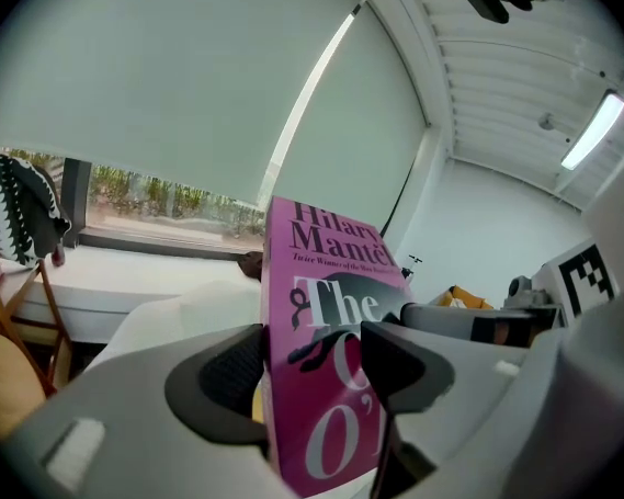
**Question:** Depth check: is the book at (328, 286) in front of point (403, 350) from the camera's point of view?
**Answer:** nope

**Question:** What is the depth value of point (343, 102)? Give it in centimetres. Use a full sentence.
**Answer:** Relative to the camera, point (343, 102) sits at a depth of 78.5 centimetres.

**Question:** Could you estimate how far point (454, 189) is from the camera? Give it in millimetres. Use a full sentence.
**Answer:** Point (454, 189) appears at a camera distance of 2431 millimetres.

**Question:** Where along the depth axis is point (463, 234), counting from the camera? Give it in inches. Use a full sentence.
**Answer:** Point (463, 234) appears at a camera distance of 92.5 inches.

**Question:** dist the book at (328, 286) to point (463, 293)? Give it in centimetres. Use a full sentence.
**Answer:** The vector from the book at (328, 286) to point (463, 293) has a length of 317.0 centimetres.

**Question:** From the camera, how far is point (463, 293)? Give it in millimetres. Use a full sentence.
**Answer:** The distance from the camera to point (463, 293) is 2057 millimetres.

